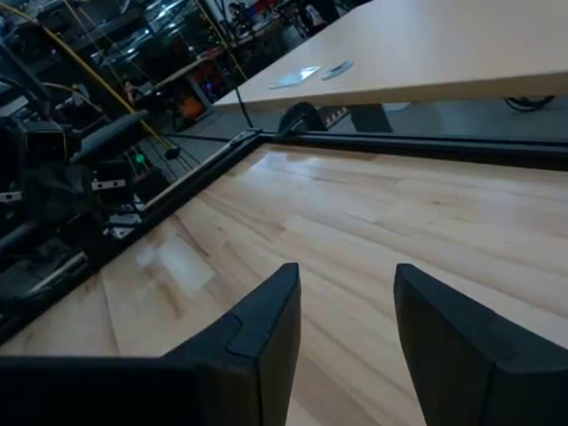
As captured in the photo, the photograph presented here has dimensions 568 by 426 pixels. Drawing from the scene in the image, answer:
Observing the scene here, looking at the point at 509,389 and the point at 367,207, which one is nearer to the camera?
the point at 509,389

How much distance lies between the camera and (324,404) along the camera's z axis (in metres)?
0.25

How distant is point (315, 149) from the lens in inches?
24.33

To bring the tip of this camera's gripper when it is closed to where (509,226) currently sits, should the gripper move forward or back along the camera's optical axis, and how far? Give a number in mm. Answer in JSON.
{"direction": "forward", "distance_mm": 178}

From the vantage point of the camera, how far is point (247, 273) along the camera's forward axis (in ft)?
1.40

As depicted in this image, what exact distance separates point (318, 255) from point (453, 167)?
0.17 m

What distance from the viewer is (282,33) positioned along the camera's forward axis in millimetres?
3730

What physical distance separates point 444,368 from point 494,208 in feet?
0.92

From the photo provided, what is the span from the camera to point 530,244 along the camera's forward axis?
264mm

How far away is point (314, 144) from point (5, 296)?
55.5cm

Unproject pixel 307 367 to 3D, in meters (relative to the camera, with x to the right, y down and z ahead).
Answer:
(0.017, 0.115, 0.283)

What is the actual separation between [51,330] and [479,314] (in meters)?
0.66

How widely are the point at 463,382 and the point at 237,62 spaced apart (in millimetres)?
3920

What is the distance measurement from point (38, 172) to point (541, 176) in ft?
1.75

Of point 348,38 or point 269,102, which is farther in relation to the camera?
point 348,38

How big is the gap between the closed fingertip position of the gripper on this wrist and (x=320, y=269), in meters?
0.26

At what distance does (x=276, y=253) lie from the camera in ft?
1.42

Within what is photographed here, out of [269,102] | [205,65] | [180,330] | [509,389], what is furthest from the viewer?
[205,65]

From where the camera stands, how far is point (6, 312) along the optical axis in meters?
0.65

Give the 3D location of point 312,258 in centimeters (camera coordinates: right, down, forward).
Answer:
(3.0, 4.6, 38.7)

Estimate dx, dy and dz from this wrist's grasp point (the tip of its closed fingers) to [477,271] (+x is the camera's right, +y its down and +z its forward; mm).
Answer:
(124, 24, 162)

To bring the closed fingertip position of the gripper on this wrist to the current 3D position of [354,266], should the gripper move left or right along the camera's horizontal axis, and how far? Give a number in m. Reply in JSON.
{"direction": "right", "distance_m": 0.047}

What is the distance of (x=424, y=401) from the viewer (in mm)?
83

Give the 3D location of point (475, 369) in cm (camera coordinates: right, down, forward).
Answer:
(3.2, 2.6, 6.1)

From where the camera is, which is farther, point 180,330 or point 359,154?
point 359,154

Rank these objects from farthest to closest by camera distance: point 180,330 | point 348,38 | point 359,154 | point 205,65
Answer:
point 205,65 > point 348,38 > point 359,154 > point 180,330

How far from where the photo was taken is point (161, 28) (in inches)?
141.51
